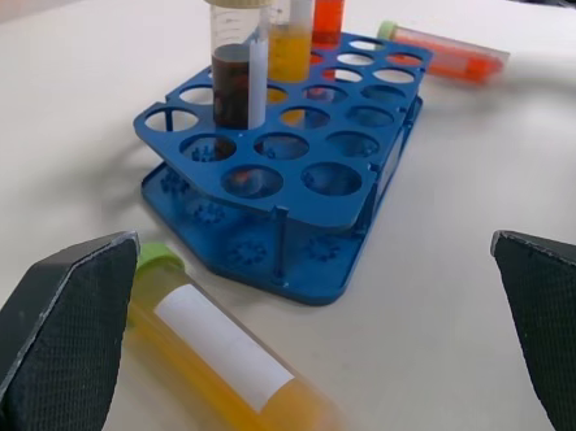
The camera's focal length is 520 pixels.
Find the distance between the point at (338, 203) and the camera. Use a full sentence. The distance from the camera to the point at (338, 203) is 21.6 cm.
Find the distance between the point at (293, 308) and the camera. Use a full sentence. The distance from the camera to the point at (293, 308) is 22.5 cm.
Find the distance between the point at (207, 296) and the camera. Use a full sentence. The distance from the camera to the point at (207, 296) is 19.3 cm.
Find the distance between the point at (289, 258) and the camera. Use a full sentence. The distance from the camera to the point at (289, 258) is 24.0 cm.
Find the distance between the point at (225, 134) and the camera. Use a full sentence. The distance from the camera to the point at (225, 134) is 25.7 cm.
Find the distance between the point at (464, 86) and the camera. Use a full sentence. The distance from the camera to the point at (464, 86) is 44.1 cm.
